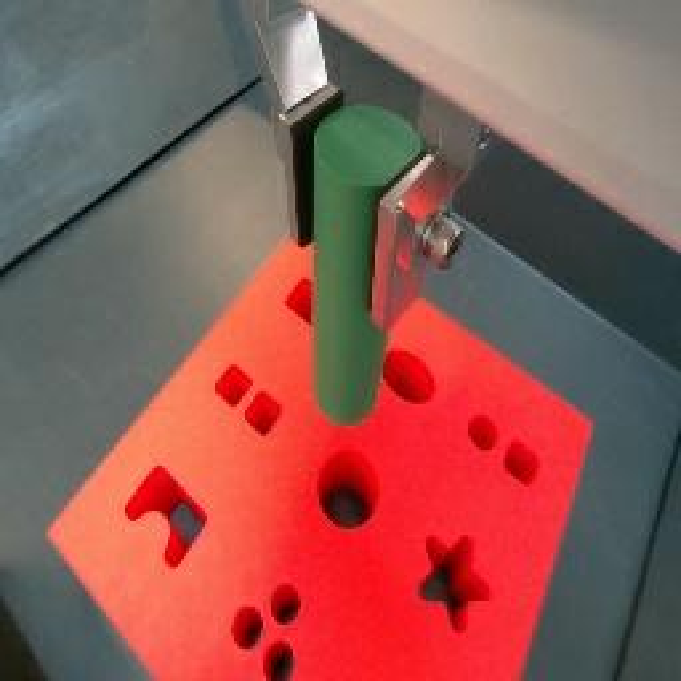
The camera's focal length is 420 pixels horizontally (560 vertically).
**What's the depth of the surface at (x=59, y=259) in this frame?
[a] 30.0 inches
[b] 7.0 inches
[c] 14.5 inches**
c

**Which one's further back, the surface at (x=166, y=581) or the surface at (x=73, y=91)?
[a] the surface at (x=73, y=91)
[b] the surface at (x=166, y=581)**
a

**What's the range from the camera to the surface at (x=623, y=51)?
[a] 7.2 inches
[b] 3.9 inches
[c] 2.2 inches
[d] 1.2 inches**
c

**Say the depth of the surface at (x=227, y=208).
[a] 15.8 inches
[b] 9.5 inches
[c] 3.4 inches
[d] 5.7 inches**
a

